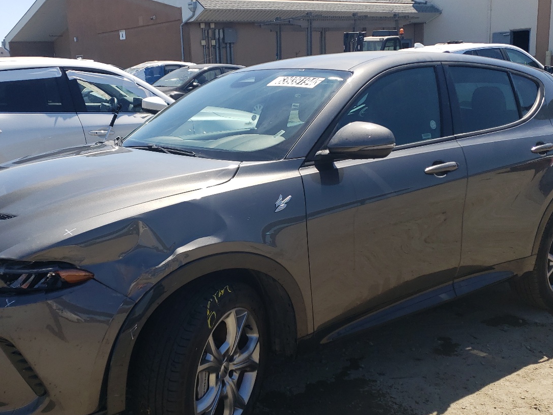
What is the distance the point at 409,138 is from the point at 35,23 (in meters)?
31.5

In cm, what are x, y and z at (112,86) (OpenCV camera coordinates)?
(-166, -123, 631)

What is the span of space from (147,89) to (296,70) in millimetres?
3403

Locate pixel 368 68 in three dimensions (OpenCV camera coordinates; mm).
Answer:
(489, -742, 3398)

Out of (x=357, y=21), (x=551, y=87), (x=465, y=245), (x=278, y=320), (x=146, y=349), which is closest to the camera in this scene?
(x=146, y=349)

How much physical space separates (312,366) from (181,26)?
836 inches

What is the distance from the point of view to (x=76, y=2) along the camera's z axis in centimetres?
2857

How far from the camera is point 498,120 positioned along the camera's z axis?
12.9ft

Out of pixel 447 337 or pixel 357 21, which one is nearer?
pixel 447 337

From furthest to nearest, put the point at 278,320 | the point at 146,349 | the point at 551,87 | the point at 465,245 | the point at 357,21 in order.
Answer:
the point at 357,21
the point at 551,87
the point at 465,245
the point at 278,320
the point at 146,349

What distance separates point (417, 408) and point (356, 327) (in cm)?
49

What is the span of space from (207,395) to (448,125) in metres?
2.06

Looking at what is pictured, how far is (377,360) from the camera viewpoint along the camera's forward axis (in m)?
3.65

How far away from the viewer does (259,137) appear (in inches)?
124

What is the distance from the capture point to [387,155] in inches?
126

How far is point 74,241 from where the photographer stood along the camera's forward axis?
2243mm

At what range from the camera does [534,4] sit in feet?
99.7

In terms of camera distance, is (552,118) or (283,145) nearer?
(283,145)

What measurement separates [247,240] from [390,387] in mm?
1300

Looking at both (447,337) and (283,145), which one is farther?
(447,337)

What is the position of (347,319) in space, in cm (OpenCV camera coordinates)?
(35, 56, 314)

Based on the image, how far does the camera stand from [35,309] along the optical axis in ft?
7.04

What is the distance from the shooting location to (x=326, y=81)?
3.34 meters
